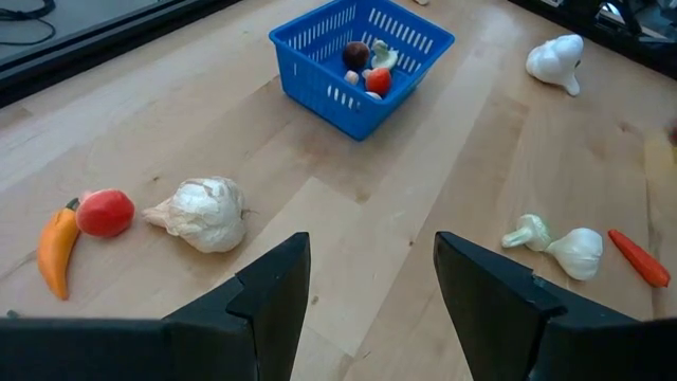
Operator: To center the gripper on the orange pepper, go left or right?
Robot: left
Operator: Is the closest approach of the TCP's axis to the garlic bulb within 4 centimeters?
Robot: no
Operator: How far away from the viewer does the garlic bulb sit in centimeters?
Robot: approx. 18.6 centimeters
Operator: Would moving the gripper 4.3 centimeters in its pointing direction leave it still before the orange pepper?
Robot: yes
